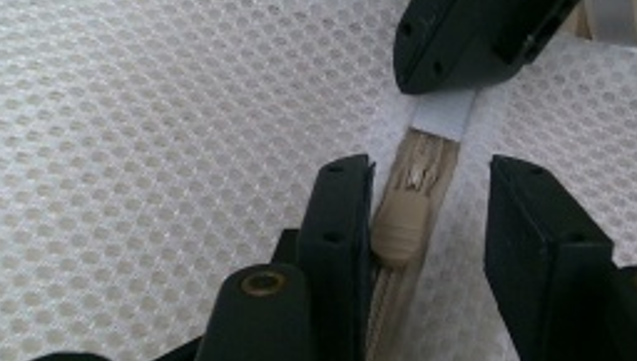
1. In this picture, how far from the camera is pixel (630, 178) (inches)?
4.6 in
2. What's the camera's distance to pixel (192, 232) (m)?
0.117 m
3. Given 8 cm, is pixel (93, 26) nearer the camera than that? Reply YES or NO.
NO
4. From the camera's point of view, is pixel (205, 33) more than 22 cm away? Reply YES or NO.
NO
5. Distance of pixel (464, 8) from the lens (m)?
0.094 m
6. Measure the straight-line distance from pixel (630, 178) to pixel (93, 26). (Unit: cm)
13.1 cm
